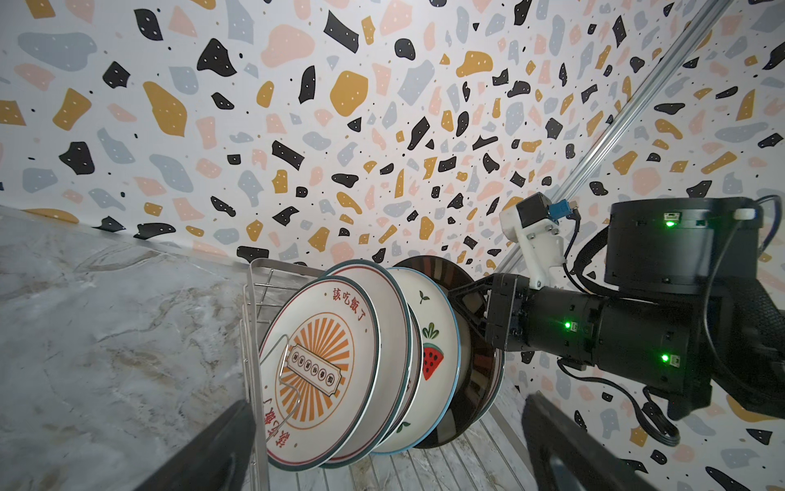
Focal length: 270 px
the plate at x=328, y=323 forward distance from tips along the gripper's pointing direction: 0.19 m
the plate at x=328, y=323 horizontal side vs hand: left
